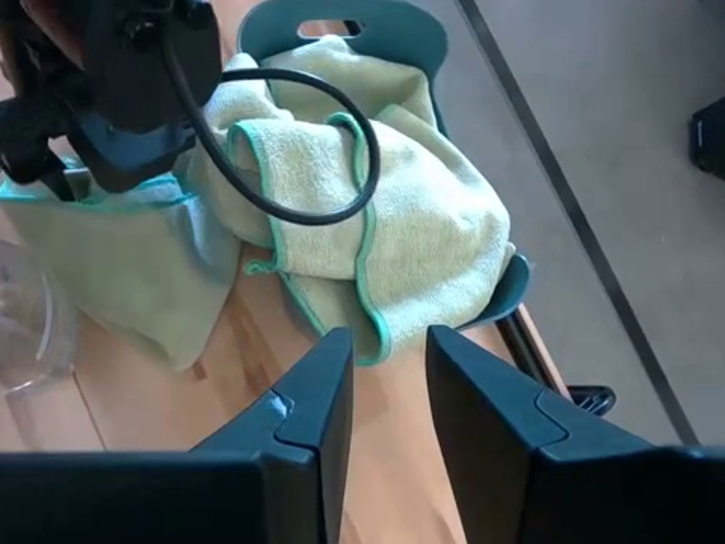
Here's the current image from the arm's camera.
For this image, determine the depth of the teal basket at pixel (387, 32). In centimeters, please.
Somewhere near 42.6cm.
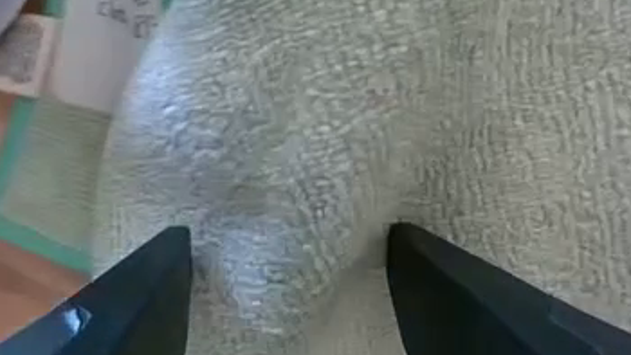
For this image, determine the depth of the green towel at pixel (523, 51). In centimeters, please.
Somewhere near 10.3cm.
